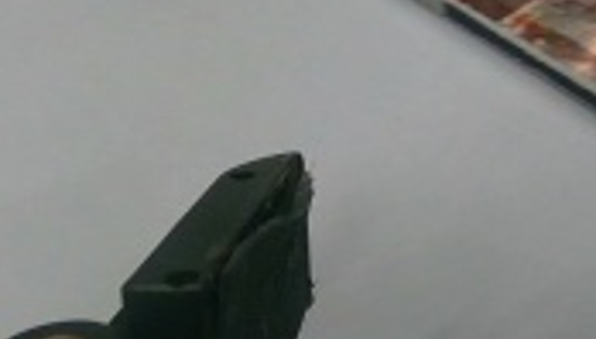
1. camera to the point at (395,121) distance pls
5.9 inches
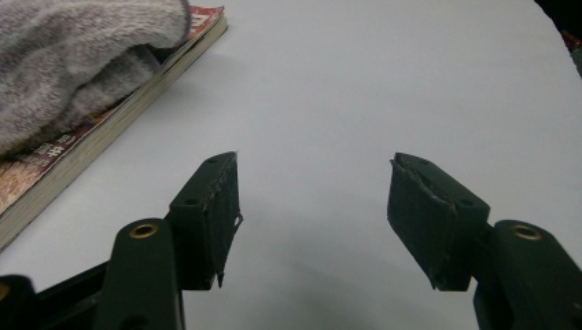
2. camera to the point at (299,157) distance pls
6.7 inches
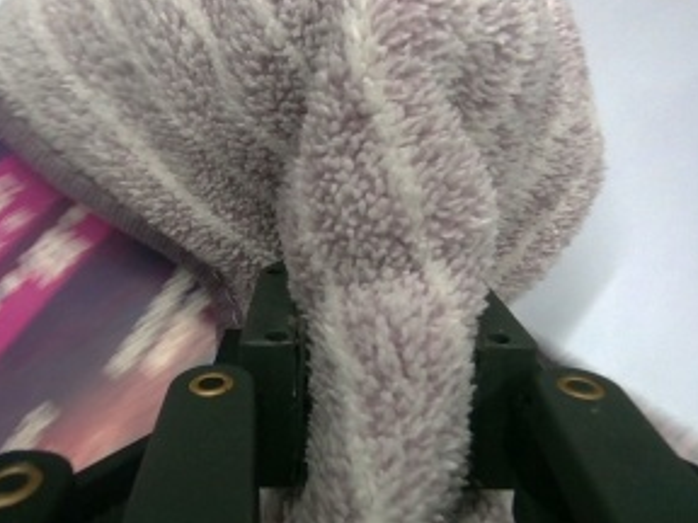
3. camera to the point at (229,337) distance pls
3.5 inches
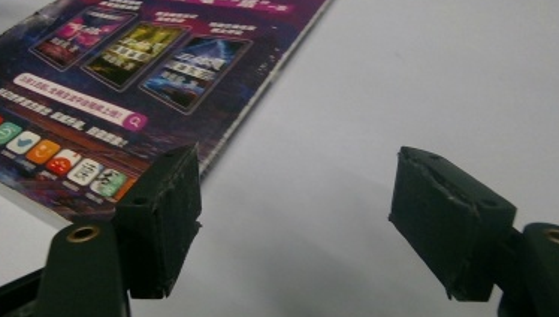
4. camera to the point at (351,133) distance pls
6.4 inches
